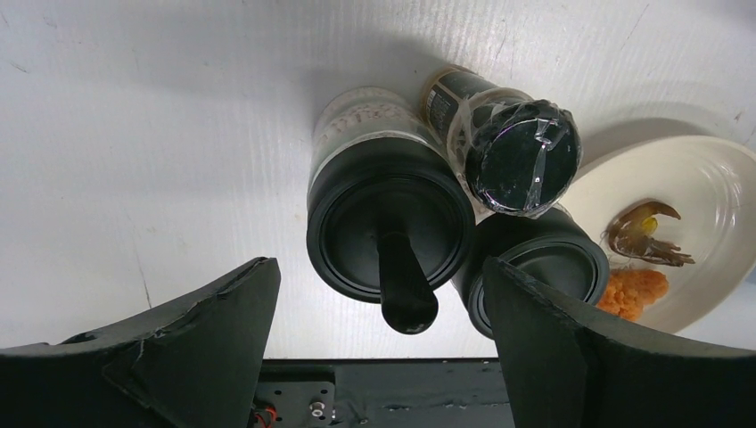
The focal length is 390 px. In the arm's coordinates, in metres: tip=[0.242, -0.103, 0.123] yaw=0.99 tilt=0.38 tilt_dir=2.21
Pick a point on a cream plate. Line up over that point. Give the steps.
Cream plate: pixel (691, 171)
Going straight down, the gripper lands at: (379, 265)
Offset right in the image ≈ 0.226 m
Offset up in the image ≈ -0.013 m (as if seen from straight overhead; perspective puts the point's pixel above the landing spot)
Image right, in the arm's axes = (cos(yaw), sin(yaw)) = (cos(0.99), sin(0.99)) = (0.549, 0.836)
Image up, in the arm's axes = (-sin(yaw), cos(yaw)) = (-0.836, 0.549)
Move = offset right × image right + offset up × image up = 0.226 × (0.549, 0.836) + (-0.013) × (-0.836, 0.549) = (0.135, 0.182) m
Goal = tip + move = (0.242, -0.103) + (0.135, 0.182) = (0.377, 0.079) m
Length of the move = √(0.135² + 0.182²) = 0.227 m
Lined up already (within 0.02 m)? 0.227 ≥ 0.02, so no
